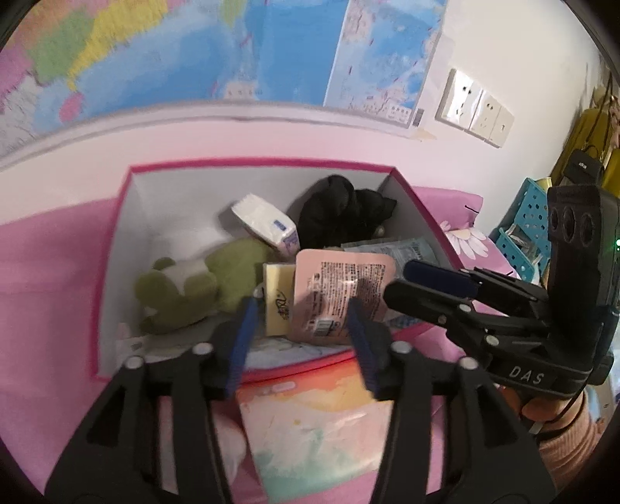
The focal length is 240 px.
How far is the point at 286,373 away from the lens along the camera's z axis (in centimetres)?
10.7

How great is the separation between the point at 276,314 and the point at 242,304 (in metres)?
0.054

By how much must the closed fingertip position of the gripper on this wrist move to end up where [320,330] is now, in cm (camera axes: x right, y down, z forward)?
(1.4, 2.3, 2.0)

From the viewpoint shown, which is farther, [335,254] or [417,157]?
[417,157]

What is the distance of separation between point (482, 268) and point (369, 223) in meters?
0.129

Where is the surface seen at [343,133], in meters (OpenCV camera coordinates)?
(0.051, -0.131, 0.260)

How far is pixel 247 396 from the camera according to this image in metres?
0.121

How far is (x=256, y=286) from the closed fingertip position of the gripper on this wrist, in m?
0.058

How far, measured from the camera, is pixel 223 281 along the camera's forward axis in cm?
16.9

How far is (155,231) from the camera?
23.3 cm

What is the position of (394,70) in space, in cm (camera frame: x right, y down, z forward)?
(10.9, -20.0, 20.7)

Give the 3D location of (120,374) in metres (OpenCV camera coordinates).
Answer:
(-0.060, 0.044, 0.053)

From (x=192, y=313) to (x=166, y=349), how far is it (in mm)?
44

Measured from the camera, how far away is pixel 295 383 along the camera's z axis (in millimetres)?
133

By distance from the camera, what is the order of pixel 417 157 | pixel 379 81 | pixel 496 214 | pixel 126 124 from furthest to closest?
pixel 496 214, pixel 417 157, pixel 379 81, pixel 126 124

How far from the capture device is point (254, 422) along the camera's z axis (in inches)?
4.33

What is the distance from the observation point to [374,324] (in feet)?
0.297

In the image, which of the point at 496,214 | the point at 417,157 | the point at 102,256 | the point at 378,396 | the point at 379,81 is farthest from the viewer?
the point at 496,214

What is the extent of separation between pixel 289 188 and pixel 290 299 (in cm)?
12.5

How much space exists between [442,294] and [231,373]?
11.0cm

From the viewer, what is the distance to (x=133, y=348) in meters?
0.113

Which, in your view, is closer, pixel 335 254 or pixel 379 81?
pixel 335 254

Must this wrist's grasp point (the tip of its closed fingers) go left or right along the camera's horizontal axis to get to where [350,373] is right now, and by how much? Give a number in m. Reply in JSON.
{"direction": "right", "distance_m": 0.035}

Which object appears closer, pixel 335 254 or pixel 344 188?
pixel 335 254

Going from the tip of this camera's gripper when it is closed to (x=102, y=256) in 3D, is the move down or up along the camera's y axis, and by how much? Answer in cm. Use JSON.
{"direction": "up", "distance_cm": 2.6}

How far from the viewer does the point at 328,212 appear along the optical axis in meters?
0.230

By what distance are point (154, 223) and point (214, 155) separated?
99 millimetres
